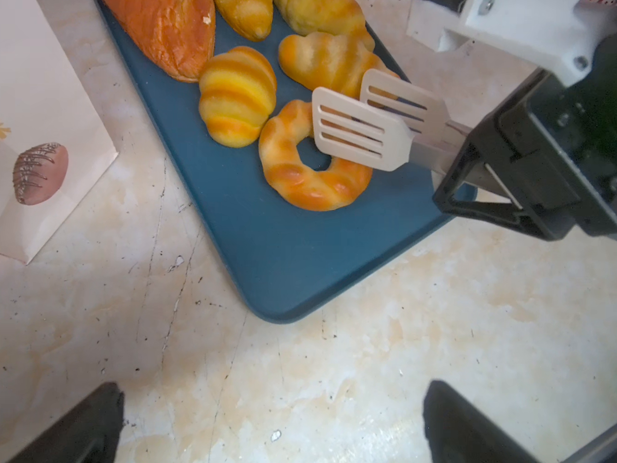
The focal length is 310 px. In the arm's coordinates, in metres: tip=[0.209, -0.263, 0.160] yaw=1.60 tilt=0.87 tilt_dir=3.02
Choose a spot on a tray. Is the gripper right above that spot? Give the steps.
Tray: pixel (278, 246)
Spot straight below the gripper: (233, 379)
Error right in the picture ≈ 0.034 m
Error up in the picture ≈ 0.096 m
Picture right, in the arm's axes = (cos(yaw), sin(yaw)) = (cos(1.60), sin(1.60)) = (-0.029, 1.000)
Picture up, in the arm's axes = (-sin(yaw), cos(yaw)) = (-1.000, -0.029)
Move = error right × picture right + error up × picture up = 0.034 × (-0.029, 1.000) + 0.096 × (-1.000, -0.029) = (-0.097, 0.031) m
New position = tip + move = (0.209, -0.263) + (-0.097, 0.031) = (0.112, -0.232) m
Length of the move = √((-0.097)² + 0.031²) = 0.102 m
Lined up (within 0.02 m)? 0.102 ≥ 0.02, so no
